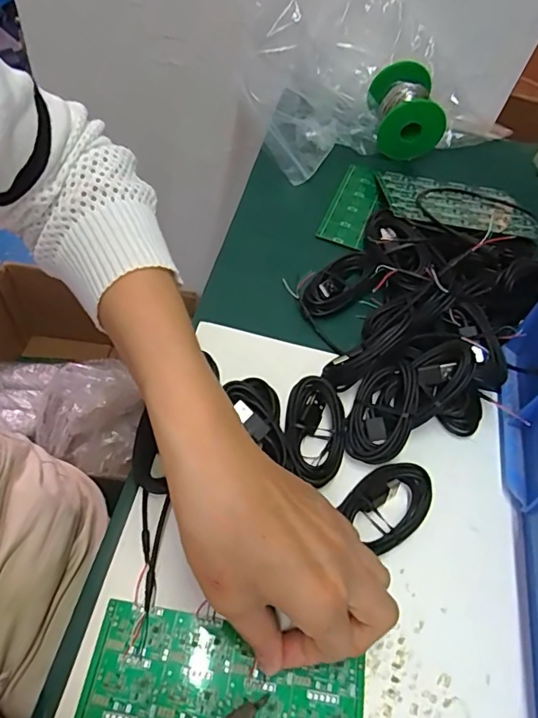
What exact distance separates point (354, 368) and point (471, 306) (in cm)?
10.3

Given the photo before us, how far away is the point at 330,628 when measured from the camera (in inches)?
9.04

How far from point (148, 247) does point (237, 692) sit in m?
0.250

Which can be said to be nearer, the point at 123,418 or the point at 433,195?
the point at 433,195

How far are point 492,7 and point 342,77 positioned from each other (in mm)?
192

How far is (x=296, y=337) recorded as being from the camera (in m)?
0.399

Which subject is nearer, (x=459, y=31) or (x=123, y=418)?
(x=459, y=31)

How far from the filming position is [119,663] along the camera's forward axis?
0.270 metres

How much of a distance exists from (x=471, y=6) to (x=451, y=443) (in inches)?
20.91

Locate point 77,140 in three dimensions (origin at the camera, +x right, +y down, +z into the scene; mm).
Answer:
(-112, -128, 295)

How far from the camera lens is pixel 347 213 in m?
0.494

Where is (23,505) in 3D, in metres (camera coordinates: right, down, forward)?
(-0.191, 0.113, 0.396)

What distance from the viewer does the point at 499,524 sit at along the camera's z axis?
1.104 ft

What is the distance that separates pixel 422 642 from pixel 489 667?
0.038 metres

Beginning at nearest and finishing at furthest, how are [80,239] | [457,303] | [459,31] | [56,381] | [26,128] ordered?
[26,128]
[80,239]
[457,303]
[459,31]
[56,381]

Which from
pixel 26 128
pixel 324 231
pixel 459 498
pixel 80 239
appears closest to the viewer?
pixel 26 128

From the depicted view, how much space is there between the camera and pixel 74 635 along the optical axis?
0.282 m

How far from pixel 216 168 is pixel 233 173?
0.033 meters

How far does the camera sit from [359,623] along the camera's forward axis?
271 mm

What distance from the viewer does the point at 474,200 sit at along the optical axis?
0.496 metres

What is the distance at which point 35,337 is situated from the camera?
3.926ft

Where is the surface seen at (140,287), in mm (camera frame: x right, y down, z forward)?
(-68, -38, 268)

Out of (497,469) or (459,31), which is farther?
(459,31)
